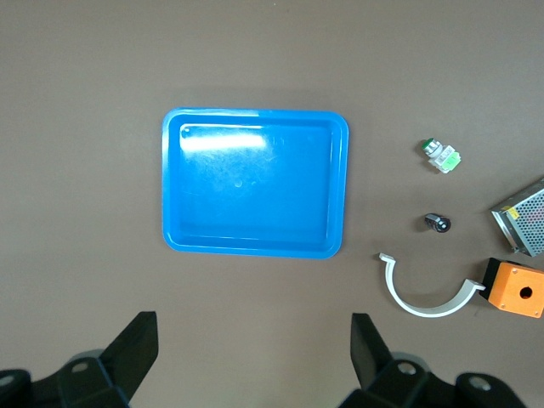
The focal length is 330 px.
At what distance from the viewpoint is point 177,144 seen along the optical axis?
2.003ft

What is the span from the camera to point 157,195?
0.634 metres

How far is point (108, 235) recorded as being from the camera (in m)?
0.650

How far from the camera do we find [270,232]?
2.074 feet

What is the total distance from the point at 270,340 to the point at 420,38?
62.6cm

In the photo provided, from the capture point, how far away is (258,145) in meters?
0.611

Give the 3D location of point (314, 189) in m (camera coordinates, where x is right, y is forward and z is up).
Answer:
(0.075, 0.616, 0.035)

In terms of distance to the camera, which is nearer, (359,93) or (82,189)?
(359,93)

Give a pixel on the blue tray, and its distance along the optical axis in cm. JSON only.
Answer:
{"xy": [340, 187], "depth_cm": 59.0}

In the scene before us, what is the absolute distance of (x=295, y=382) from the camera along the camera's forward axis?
0.669 m

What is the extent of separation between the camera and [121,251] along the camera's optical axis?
0.653 m

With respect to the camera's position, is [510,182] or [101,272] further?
[101,272]

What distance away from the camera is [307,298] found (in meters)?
0.645

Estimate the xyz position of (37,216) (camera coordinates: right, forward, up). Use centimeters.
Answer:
(-47.3, 65.2, -1.7)

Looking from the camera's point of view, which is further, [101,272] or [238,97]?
[101,272]

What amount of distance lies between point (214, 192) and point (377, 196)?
0.306m

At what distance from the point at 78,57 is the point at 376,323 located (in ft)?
2.493

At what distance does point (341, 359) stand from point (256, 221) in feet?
1.069
